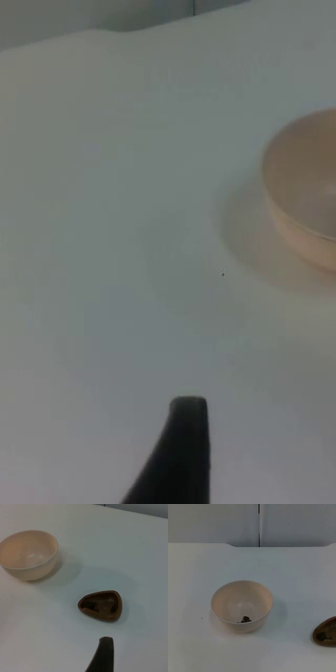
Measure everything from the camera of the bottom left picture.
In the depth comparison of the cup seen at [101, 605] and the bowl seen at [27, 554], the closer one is the cup.
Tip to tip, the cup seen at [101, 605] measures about 9 centimeters.
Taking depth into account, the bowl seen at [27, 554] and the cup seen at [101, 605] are 26 centimeters apart.
